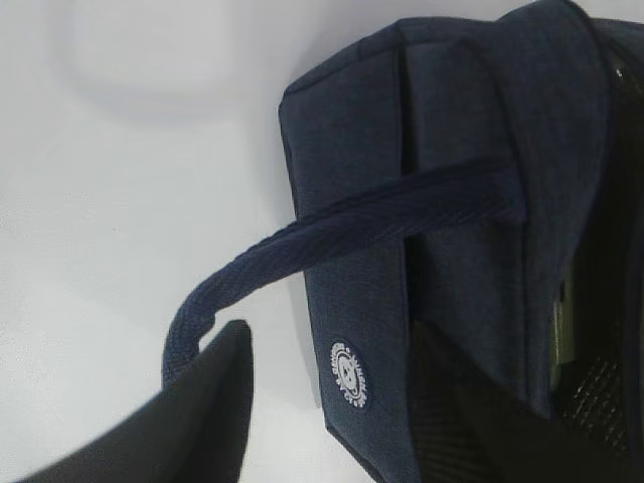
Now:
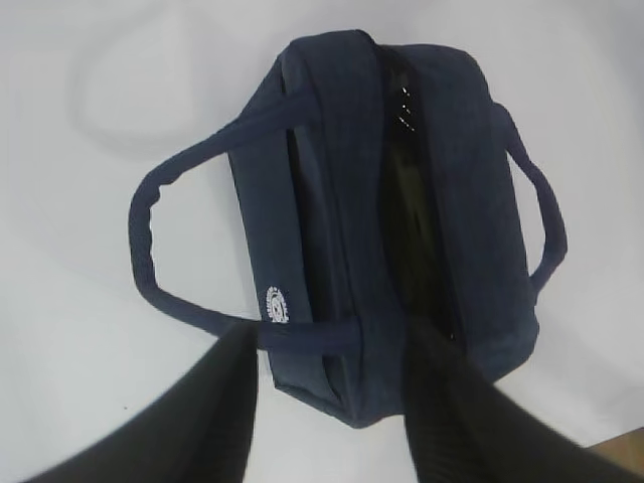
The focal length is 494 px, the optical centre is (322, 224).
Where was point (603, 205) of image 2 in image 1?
out of view
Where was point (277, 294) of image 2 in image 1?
[349, 357]
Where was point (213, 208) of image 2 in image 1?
[256, 202]
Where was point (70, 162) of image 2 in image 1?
[57, 136]
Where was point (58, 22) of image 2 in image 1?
out of view
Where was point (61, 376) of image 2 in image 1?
[64, 415]
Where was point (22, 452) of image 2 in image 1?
out of view
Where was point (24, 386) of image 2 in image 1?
[18, 428]
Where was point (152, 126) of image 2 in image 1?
[172, 82]
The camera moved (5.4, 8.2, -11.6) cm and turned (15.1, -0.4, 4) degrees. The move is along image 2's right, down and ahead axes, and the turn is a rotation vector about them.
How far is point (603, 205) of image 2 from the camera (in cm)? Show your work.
Same point in image 1: out of view, so can't triangulate
Depth: about 51.5 cm
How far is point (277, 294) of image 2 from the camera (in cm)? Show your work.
Same point in image 1: (349, 357)
Lens distortion: small
With the camera's turn undone = (349, 357) rotated by (-15.1, 0.4, -4) degrees = (371, 508)
Shift in y = 508 - 294 = 214 px
Pixels from centre = 508 - 224 = 284 px
Depth = (focal length * move down - pixels from centre * move ahead) / shift = (494 * 8.2 - 284 * (-11.6)) / 214 = (4050.8 - (-3294.4)) / 214 = 7345.2 / 214 = 34.3 cm
